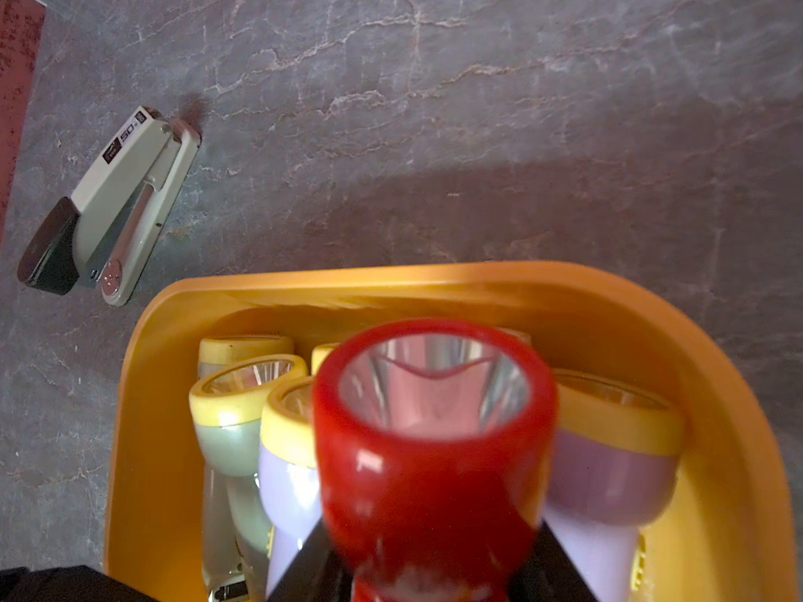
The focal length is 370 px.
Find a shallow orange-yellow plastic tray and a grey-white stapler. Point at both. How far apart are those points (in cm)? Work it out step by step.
Shallow orange-yellow plastic tray: pixel (737, 601), depth: about 8.3 cm
Grey-white stapler: pixel (94, 240), depth: about 27.0 cm
Offset across the image: about 32.7 cm
Depth offset = 27.0 - 8.3 = 18.7 cm
Total distance = sqrt(offset across the image^2 + depth offset^2) = sqrt(32.7^2 + 18.7^2) = 37.7 cm
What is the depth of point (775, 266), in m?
0.126
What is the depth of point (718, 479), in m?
0.091
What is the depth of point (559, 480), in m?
0.107
